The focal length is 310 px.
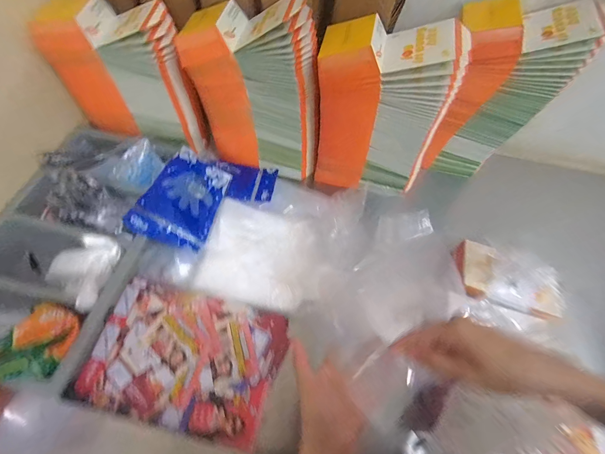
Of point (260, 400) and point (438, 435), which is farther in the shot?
point (260, 400)

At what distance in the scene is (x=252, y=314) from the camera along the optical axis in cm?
55.1

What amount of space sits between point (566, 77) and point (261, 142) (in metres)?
0.591

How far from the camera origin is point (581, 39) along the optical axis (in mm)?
522

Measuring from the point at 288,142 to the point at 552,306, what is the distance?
0.586 m

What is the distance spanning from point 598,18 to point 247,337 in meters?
0.796

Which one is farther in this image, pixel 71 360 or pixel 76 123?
pixel 76 123

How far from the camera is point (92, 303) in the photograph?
1.570 ft

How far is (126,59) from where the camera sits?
570 mm

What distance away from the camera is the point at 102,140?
690 millimetres

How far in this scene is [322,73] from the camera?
1.743 ft

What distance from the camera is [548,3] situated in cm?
60.6

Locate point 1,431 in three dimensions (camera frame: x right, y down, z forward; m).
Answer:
(-0.570, 0.388, 0.555)

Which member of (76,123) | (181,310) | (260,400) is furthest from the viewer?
(76,123)

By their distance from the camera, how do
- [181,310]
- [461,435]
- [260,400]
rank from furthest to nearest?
[181,310] → [260,400] → [461,435]

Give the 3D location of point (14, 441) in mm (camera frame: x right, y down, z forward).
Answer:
(-567, 420, 578)

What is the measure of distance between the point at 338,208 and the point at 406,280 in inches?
8.17

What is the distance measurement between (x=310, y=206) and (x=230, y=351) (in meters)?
0.345

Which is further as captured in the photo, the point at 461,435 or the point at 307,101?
the point at 307,101

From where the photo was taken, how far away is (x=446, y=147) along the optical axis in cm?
77.0

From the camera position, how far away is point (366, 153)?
0.672 meters

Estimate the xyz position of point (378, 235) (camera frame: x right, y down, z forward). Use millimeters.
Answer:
(159, 17, 655)

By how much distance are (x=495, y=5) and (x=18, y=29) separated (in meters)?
0.839
